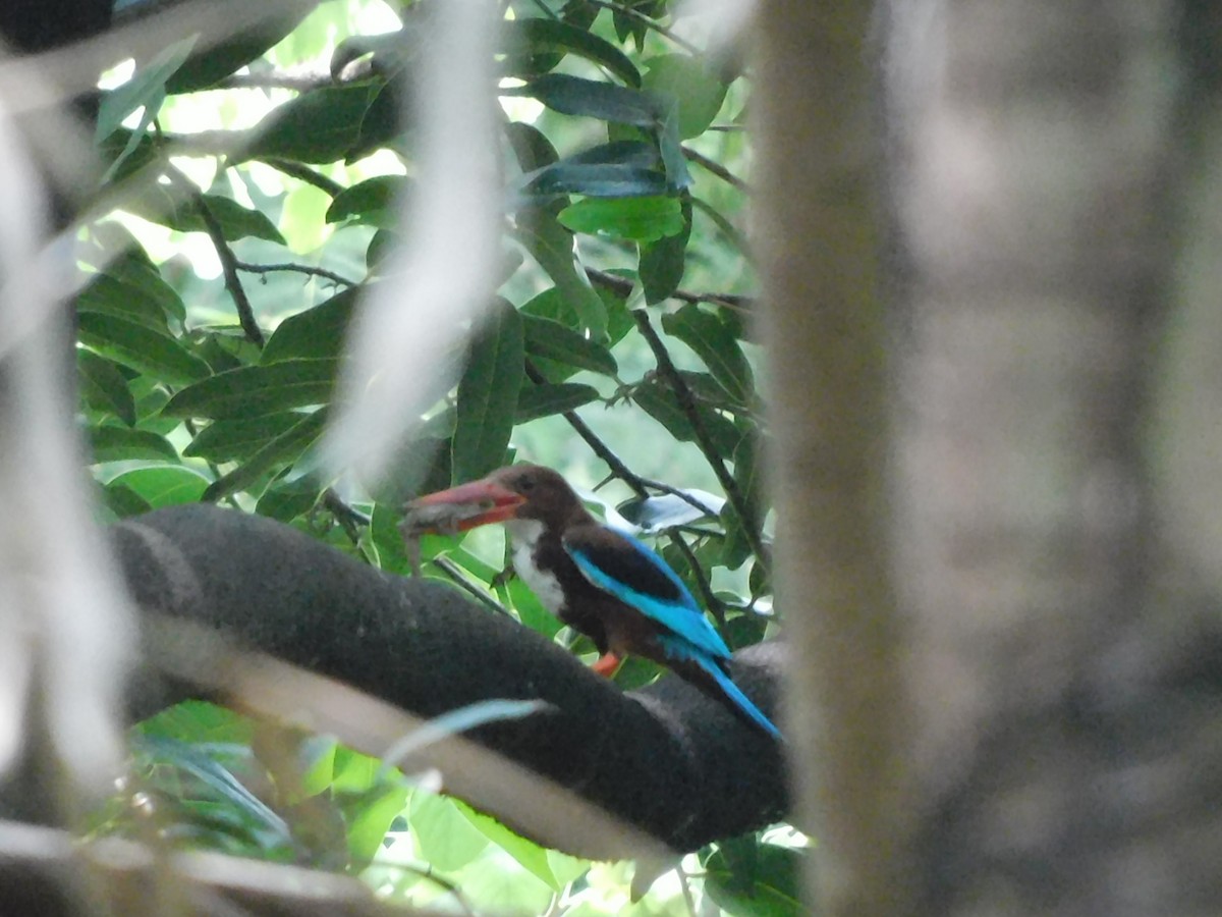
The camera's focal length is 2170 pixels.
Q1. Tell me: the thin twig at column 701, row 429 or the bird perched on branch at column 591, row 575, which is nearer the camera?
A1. The thin twig

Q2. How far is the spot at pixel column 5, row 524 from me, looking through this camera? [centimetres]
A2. 72.8 centimetres

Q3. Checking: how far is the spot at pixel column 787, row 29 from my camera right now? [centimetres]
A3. 61.2 centimetres

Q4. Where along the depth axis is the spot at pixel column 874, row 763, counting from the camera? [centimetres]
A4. 62.3 centimetres

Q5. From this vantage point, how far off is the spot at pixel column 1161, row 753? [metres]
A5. 0.622 metres

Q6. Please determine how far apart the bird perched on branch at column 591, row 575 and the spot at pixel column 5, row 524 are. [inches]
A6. 31.8 inches

